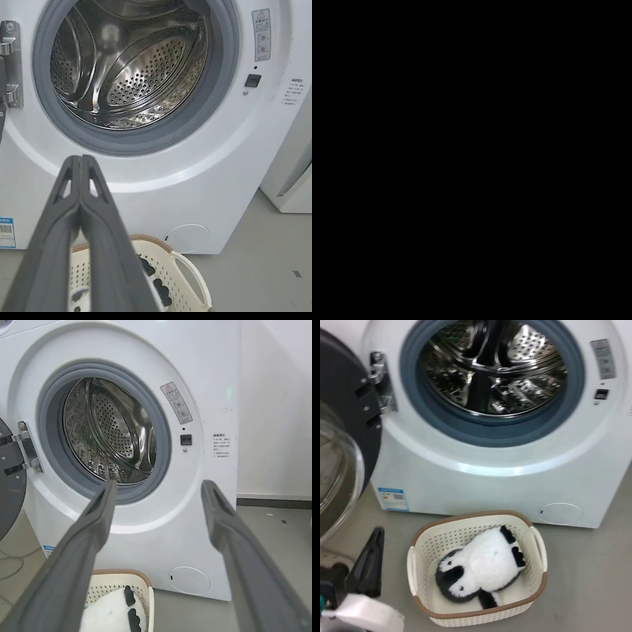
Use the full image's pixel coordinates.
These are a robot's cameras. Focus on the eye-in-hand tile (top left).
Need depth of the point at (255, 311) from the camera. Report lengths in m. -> Approximately 0.670 meters.
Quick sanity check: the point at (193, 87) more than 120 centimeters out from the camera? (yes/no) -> No.
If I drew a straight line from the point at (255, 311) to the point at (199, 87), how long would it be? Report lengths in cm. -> It comes to 52.8 centimeters.
